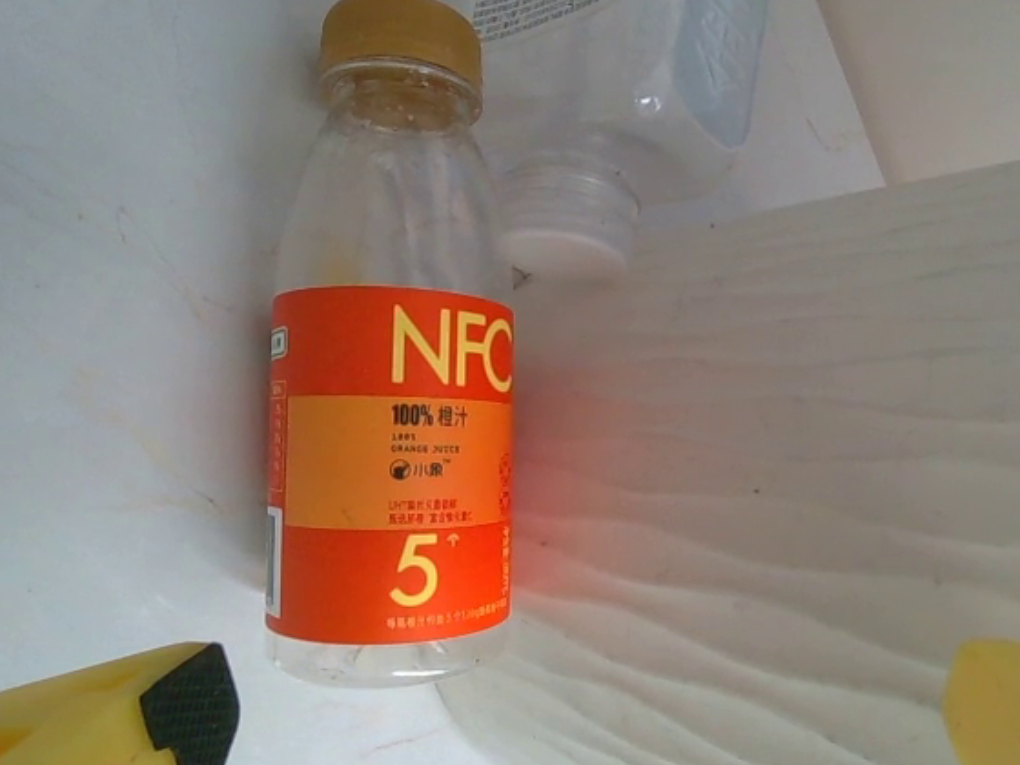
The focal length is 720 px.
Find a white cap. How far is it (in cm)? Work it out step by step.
Position in the image: (571, 210)
Endpoints: (570, 155), (570, 277)
Size in pixels = 277 - 155 = 122 px
True size: about 3.4 cm
Depth = focal length * true size / size in pixels = 720 * 3.4 / 122 = 20.1 cm
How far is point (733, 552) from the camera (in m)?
0.151
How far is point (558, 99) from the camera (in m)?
0.192
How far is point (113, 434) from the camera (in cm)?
15.5
